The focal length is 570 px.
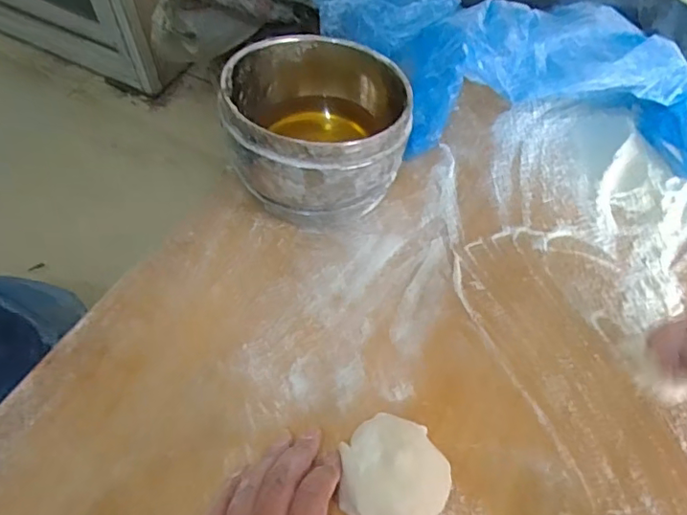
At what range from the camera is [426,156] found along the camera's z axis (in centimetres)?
55.9

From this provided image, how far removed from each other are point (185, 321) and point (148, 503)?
137mm

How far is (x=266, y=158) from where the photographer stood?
434 mm

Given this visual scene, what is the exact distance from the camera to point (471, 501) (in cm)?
39.2

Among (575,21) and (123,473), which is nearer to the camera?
(123,473)

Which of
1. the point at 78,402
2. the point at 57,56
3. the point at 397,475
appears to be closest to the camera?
the point at 397,475

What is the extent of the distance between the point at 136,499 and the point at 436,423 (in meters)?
0.218

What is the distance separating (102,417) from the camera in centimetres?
42.6

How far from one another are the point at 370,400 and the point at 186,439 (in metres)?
0.137

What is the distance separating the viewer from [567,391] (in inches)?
17.08

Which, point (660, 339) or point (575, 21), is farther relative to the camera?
point (575, 21)

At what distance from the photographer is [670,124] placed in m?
0.550

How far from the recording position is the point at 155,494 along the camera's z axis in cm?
40.1

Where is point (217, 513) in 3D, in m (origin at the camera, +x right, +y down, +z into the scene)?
(-0.080, 0.165, 0.369)

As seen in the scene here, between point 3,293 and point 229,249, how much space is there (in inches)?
11.76

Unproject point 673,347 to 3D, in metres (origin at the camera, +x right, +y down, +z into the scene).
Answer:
(0.231, 0.063, 0.388)

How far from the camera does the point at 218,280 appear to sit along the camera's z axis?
1.597 feet

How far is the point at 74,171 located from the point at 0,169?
117 mm

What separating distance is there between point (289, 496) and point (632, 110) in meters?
0.508

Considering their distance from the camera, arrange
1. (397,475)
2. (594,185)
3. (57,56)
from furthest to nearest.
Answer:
(57,56) → (594,185) → (397,475)

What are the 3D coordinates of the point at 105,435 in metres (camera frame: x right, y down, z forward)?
(-0.173, 0.129, 0.421)

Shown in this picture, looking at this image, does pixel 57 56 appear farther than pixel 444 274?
Yes

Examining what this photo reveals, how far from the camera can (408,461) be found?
0.378 metres
